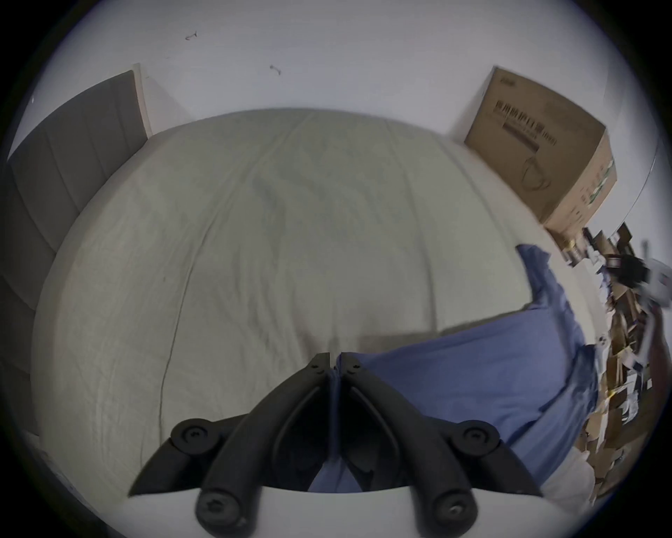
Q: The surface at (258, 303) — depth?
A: 16.9 cm
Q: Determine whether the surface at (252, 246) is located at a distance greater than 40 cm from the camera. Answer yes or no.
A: no
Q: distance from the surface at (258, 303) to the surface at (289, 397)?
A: 11.8 cm
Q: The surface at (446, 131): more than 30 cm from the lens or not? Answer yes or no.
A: yes
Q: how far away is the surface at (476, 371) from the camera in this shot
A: 15.3 cm
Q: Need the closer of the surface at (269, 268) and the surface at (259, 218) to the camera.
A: the surface at (269, 268)
